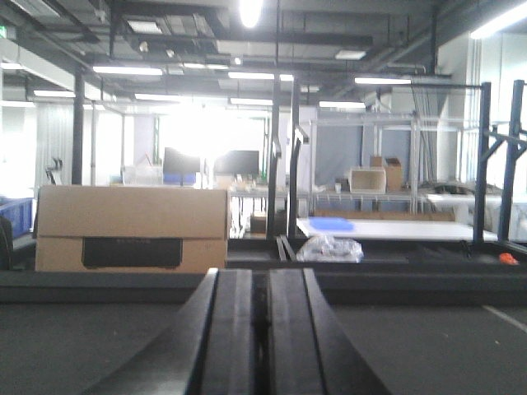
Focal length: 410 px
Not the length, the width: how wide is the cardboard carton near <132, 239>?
around 8.9 in
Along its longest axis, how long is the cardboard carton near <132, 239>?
around 18.9 in
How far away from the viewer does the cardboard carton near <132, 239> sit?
around 42.9 in
